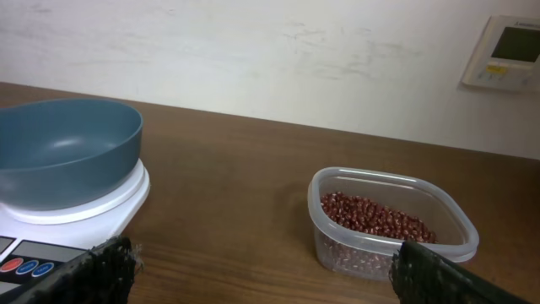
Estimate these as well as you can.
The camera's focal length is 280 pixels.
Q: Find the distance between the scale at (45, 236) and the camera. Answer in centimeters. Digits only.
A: 26.5
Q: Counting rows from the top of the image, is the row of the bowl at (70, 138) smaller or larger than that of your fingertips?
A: smaller
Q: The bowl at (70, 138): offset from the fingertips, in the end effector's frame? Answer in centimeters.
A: 26.2 to the left; 6.2 down; 25.9 forward
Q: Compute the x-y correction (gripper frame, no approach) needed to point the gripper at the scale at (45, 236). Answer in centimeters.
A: 21.7 to the left; 11.4 down
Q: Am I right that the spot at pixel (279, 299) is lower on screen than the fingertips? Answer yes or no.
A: yes
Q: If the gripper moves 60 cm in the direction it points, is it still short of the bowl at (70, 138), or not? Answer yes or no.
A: no
